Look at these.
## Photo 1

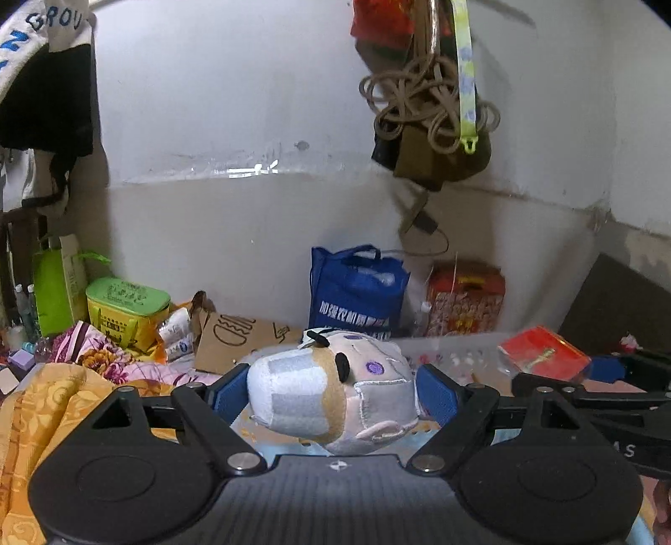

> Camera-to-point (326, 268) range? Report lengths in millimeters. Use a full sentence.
From where the picture was taken, point (326, 268) is about 819 mm away.
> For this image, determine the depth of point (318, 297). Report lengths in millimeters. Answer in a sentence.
The distance between the camera and point (318, 297) comes out to 832 mm.
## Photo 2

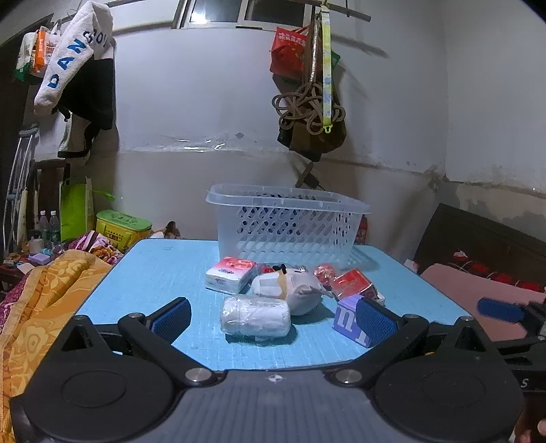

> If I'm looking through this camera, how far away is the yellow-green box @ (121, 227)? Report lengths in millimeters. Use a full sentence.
Relative to the camera, the yellow-green box @ (121, 227) sits at a depth of 998 mm.
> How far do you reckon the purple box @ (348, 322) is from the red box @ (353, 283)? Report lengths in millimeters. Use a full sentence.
The segment joining the purple box @ (348, 322) and the red box @ (353, 283) has a length of 83 mm.
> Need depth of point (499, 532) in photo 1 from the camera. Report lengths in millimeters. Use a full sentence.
Seen from the camera, point (499, 532) in photo 1 lies at a depth of 35 mm.
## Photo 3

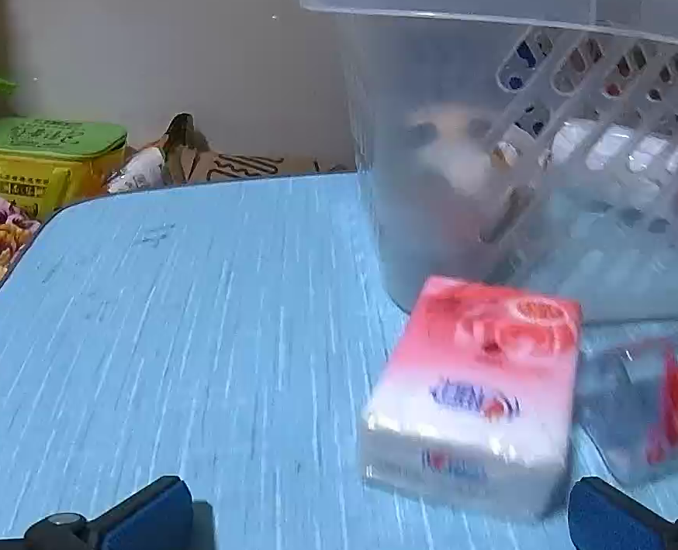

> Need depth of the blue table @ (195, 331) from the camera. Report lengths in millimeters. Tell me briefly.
The depth at the blue table @ (195, 331) is 217 mm.
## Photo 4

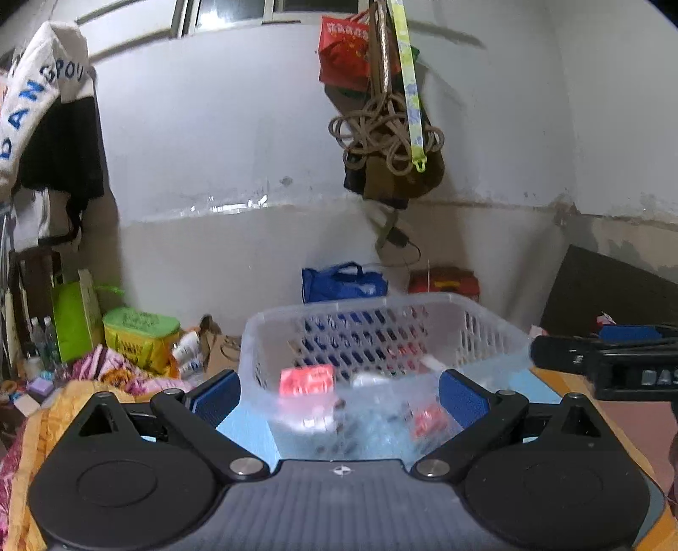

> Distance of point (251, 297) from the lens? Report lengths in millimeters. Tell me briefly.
The depth at point (251, 297) is 1039 mm.
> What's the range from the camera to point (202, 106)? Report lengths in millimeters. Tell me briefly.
The distance between the lens and point (202, 106) is 815 mm.
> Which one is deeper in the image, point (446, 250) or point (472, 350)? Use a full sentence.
Of point (472, 350) and point (446, 250), the more distant from the viewpoint is point (446, 250).
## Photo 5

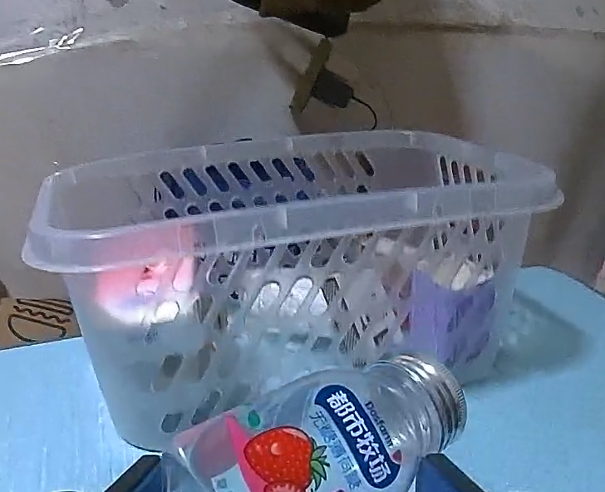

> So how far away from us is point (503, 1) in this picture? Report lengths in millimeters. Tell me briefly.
In camera coordinates, point (503, 1) has a depth of 1111 mm.
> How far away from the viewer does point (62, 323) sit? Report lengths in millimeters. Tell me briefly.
Point (62, 323) is at a depth of 1030 mm.
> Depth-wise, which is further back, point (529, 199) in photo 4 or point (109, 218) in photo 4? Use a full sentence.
Comparing how far point (529, 199) in photo 4 and point (109, 218) in photo 4 are from the camera, the farther is point (529, 199) in photo 4.
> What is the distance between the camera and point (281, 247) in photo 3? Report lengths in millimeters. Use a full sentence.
The z-distance from the camera to point (281, 247) in photo 3 is 269 mm.
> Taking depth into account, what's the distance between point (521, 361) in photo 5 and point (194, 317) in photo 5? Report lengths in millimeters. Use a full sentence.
Measured point to point, point (521, 361) in photo 5 and point (194, 317) in photo 5 are 224 mm apart.
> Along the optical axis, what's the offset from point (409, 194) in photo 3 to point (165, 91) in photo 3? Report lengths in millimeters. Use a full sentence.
The additional distance from the camera to point (165, 91) in photo 3, beyond point (409, 194) in photo 3, is 764 mm.
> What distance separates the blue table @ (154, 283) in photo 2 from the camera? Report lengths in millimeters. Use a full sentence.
The photo places the blue table @ (154, 283) in photo 2 at a depth of 349 mm.
